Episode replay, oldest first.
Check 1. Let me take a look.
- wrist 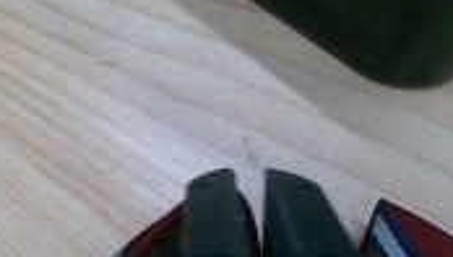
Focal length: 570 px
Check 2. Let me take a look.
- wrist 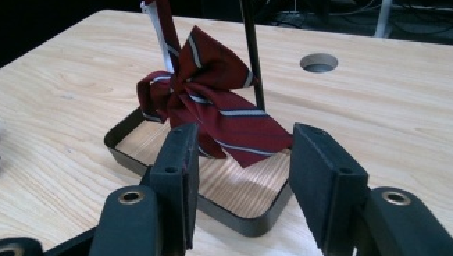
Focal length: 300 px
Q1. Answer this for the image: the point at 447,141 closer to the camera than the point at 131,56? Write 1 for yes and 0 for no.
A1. 1

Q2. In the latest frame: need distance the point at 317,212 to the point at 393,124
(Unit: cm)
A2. 27.1

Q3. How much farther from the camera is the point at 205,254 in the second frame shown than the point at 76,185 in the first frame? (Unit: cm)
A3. 12.1

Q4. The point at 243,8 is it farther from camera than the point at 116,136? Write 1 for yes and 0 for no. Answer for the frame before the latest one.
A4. 1

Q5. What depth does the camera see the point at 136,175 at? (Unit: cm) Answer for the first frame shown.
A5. 12.0

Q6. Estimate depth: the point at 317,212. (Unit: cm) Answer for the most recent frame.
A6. 8.5

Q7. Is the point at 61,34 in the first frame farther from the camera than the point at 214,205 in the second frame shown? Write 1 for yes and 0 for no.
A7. 0

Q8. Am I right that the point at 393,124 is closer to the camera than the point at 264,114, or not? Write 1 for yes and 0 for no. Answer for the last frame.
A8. 0

